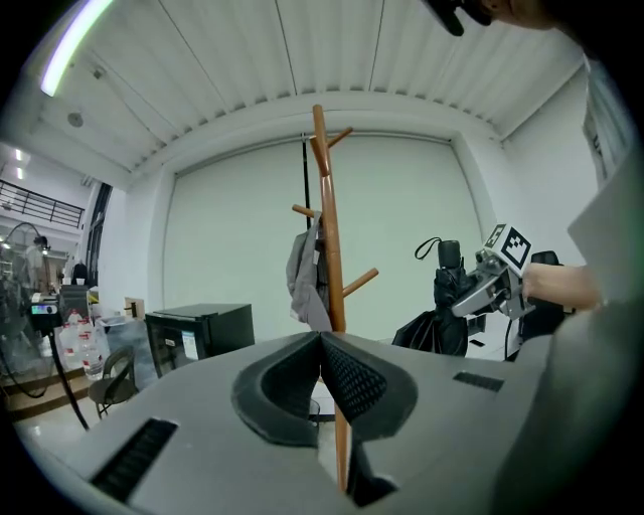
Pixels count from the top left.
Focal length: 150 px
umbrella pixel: (443, 301)
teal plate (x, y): Not in view.
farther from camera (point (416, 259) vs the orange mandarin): Not in frame.
